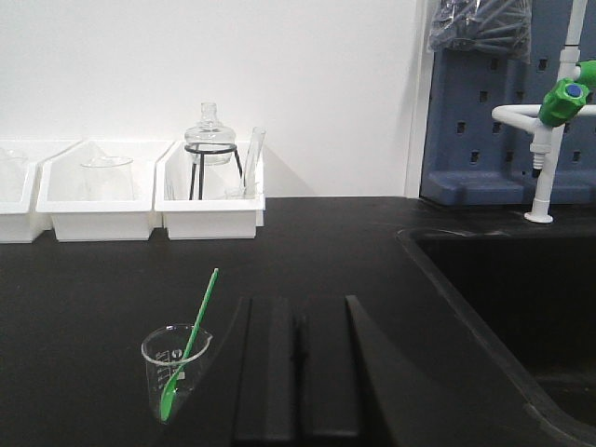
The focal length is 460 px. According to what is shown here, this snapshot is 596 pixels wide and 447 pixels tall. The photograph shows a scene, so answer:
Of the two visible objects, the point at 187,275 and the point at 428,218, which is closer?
the point at 187,275

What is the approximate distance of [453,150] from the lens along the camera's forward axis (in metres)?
0.84

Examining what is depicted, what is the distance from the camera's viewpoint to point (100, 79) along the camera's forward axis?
2.574ft

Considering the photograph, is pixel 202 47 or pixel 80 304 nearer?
pixel 80 304

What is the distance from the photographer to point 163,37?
77.0 cm

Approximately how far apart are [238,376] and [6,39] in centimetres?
86.7

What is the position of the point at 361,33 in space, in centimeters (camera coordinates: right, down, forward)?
(11.1, -30.3, 79.5)

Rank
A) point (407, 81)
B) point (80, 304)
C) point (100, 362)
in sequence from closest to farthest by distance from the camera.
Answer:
point (100, 362) → point (80, 304) → point (407, 81)

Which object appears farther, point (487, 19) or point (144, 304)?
point (487, 19)

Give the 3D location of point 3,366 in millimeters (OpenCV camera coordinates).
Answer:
(-248, 133, 391)

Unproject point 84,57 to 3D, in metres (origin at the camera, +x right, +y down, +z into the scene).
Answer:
(-0.354, -0.254, 0.771)

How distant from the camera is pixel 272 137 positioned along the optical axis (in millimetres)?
842

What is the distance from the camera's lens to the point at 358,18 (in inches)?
30.95

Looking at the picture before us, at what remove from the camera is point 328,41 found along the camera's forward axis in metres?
0.80

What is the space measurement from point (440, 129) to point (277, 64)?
0.31 m

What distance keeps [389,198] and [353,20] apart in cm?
32.7

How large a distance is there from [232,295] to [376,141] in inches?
18.28

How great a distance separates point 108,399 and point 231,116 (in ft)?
1.84

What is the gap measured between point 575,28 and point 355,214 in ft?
1.38

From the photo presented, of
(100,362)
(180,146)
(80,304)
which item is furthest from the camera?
(180,146)

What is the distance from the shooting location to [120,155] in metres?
0.81

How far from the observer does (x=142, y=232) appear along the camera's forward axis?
2.136 ft

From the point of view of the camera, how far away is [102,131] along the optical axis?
2.665 ft
